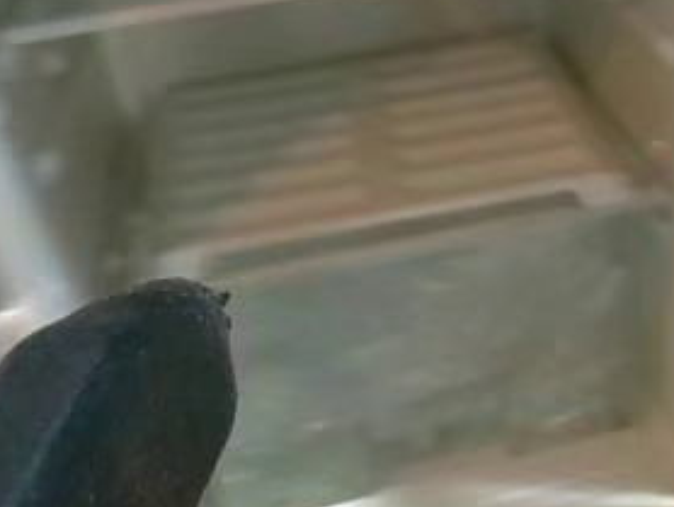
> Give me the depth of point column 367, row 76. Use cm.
80.9 cm.
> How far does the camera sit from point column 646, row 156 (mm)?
Maybe 643 mm.
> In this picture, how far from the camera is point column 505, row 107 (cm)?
Maybe 72.3 cm.
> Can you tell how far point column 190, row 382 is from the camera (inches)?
About 3.6 in.
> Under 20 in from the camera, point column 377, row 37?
No.
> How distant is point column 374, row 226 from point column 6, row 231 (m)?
Best guess: 0.222 m.
